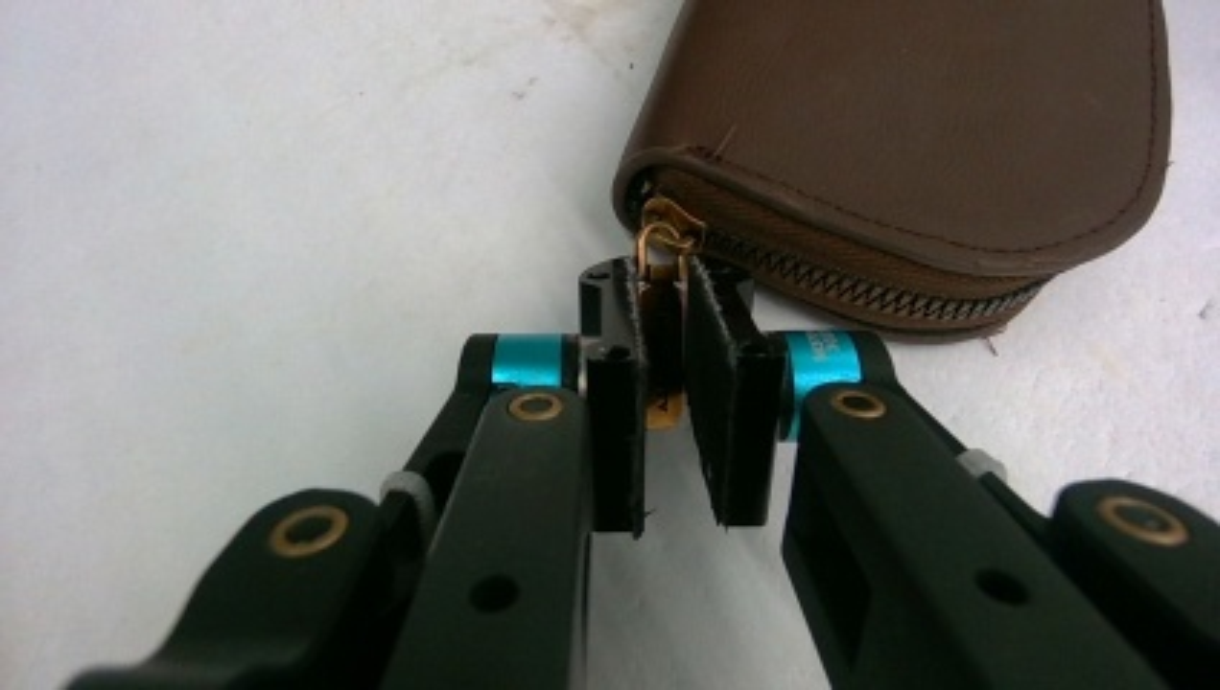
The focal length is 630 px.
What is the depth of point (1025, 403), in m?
0.11
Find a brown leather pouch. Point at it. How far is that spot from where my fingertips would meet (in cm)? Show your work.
Where the fingertips would meet: at (658, 380), depth ≈ 11.2 cm
Brown leather pouch: at (907, 150), depth ≈ 9.7 cm
Ahead = object depth - fingertip depth = 9.7 - 11.2 = -1.5 cm
Right of the fingertips ≈ 3.7 cm
Down from the fingertips ≈ -3.7 cm
Straight-line distance = √(ahead² + right² + down²) = √((-1.5)² + 3.7² + (-3.7)²) = 5.4 cm
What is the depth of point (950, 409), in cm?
10.8
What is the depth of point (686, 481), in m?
0.10
